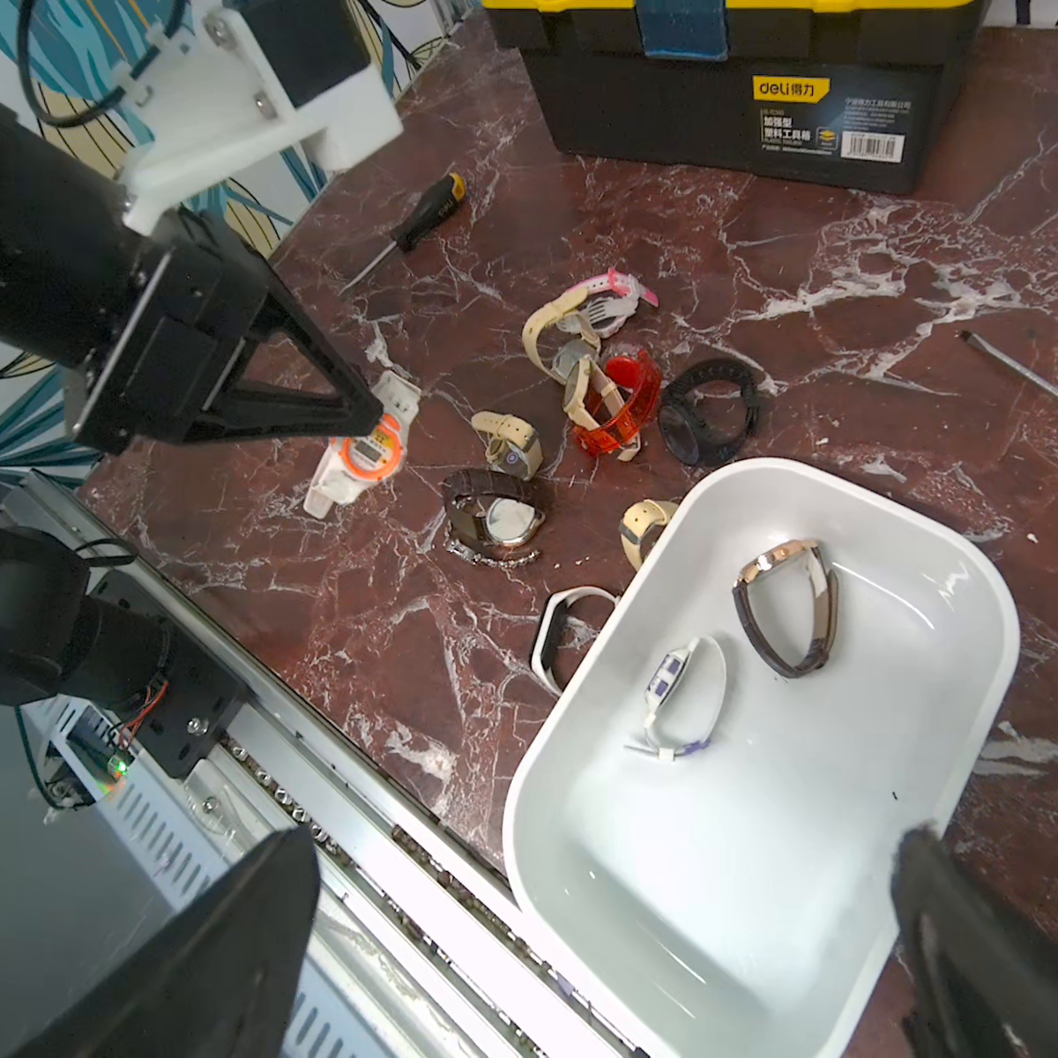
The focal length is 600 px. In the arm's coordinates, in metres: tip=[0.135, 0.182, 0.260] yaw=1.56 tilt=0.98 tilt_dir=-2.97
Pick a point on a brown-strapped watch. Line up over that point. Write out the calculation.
Brown-strapped watch: at (785, 605)
Going straight down, the gripper lands at: (720, 863)
Offset right in the picture ≈ 0.049 m
Offset up in the picture ≈ 0.125 m
Picture right, in the arm's axes = (cos(yaw), sin(yaw)) = (cos(1.56), sin(1.56)) = (0.011, 1.000)
Picture up, in the arm's axes = (-sin(yaw), cos(yaw)) = (-1.000, 0.011)
Move = offset right × picture right + offset up × picture up = 0.049 × (0.011, 1.000) + 0.125 × (-1.000, 0.011) = (-0.124, 0.050) m
New position = tip + move = (0.135, 0.182) + (-0.124, 0.050) = (0.011, 0.232) m
Length of the move = √((-0.124)² + 0.050²) = 0.134 m
Lined up already (within 0.02 m)? 0.134 ≥ 0.02, so no
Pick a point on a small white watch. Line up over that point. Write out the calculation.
Small white watch: at (677, 695)
Going straight down, the gripper lands at: (720, 863)
Offset right in the picture ≈ -0.017 m
Offset up in the picture ≈ 0.080 m
Picture right, in the arm's axes = (cos(yaw), sin(yaw)) = (cos(1.56), sin(1.56)) = (0.011, 1.000)
Picture up, in the arm's axes = (-sin(yaw), cos(yaw)) = (-1.000, 0.011)
Move = offset right × picture right + offset up × picture up = -0.017 × (0.011, 1.000) + 0.080 × (-1.000, 0.011) = (-0.080, -0.016) m
New position = tip + move = (0.135, 0.182) + (-0.080, -0.016) = (0.055, 0.166) m
Length of the move = √((-0.080)² + (-0.016)²) = 0.082 m
Lined up already (within 0.02 m)? 0.082 ≥ 0.02, so no
